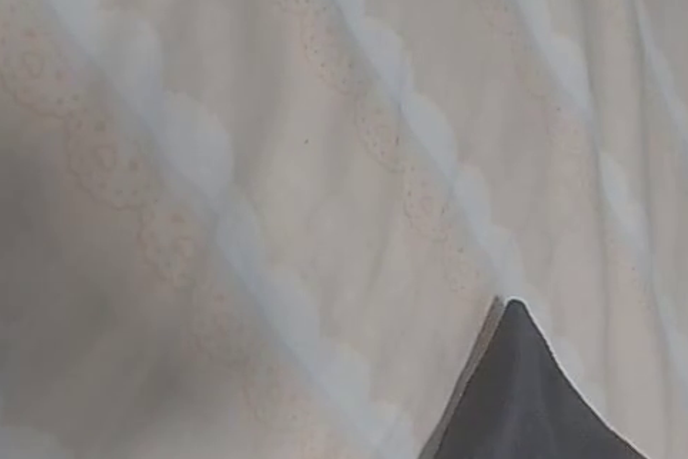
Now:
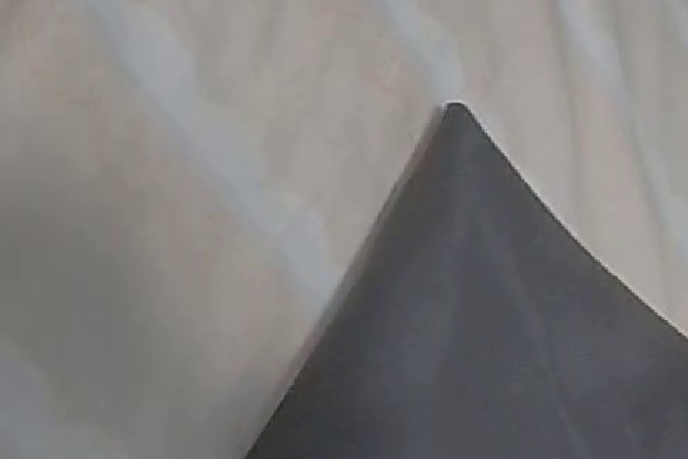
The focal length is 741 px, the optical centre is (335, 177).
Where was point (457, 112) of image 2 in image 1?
[516, 308]
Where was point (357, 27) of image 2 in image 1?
[442, 248]
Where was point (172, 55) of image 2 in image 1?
[300, 305]
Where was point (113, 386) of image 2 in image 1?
out of view
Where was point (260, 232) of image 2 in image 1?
[363, 440]
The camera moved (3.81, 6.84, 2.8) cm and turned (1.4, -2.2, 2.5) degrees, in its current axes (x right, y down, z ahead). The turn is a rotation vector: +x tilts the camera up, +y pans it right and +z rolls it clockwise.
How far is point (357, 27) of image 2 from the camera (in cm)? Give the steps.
Match in image 1: (442, 248)
Lens distortion: small
Corrected for the turn = (442, 248) rotated by (-1.4, 2.2, -2.5) degrees = (475, 261)
Parallax in y = 261 - 27 = 234 px
Pixels from centre = 261 - 177 = 84 px
Depth = (focal length × move down - pixels from centre × move ahead) / parallax = (741 × 6.84 - 84 × 2.8) / 234 = (5068.44 - 235.2) / 234 = 4833.24 / 234 = 20.7 cm
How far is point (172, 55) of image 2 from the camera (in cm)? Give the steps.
Match in image 1: (300, 305)
Lens distortion: small
Corrected for the turn = (300, 305) rotated by (-1.4, 2.2, -2.5) degrees = (334, 324)
Parallax in y = 324 - 55 = 269 px
Pixels from centre = 324 - 177 = 147 px
Depth = (focal length × move down - pixels from centre × move ahead) / parallax = (741 × 6.84 - 147 × 2.8) / 269 = (5068.44 - 411.6) / 269 = 4656.84 / 269 = 17.3 cm
